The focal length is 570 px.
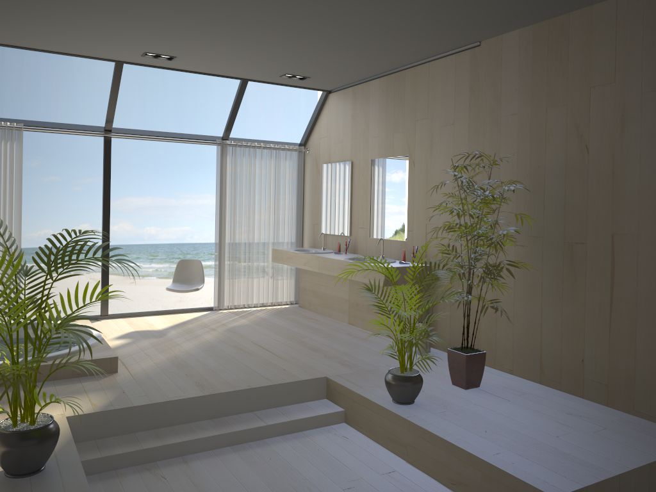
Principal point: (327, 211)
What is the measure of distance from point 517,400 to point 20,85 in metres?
15.2

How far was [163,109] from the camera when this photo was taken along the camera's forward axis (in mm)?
16560

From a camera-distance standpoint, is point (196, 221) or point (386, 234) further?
point (196, 221)

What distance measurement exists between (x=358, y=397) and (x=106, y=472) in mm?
1665

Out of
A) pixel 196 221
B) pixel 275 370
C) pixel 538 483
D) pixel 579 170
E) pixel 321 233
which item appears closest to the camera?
pixel 538 483

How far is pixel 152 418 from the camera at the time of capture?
146 inches

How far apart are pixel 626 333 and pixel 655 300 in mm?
309

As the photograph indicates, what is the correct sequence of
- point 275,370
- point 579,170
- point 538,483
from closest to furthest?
point 538,483, point 579,170, point 275,370

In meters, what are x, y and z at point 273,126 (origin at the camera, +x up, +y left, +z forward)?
(2.63, 1.67, 17.44)

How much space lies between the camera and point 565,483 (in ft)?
8.95

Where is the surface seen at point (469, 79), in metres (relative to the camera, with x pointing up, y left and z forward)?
(1.16, -1.24, 4.98)

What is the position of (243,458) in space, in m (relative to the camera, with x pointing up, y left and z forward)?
(-1.53, 0.52, 3.52)

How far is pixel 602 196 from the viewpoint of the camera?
3.87 metres

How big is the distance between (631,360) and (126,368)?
12.0 ft

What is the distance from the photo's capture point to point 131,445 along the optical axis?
3456mm

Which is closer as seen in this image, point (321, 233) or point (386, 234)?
point (386, 234)

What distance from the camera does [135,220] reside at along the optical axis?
16.3m

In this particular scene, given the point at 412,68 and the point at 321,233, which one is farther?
the point at 321,233

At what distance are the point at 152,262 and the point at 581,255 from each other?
47.1ft

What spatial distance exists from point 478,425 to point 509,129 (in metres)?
2.34

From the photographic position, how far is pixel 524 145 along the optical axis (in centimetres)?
445

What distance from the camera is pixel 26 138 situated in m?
15.0

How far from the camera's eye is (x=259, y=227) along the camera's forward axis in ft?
23.6
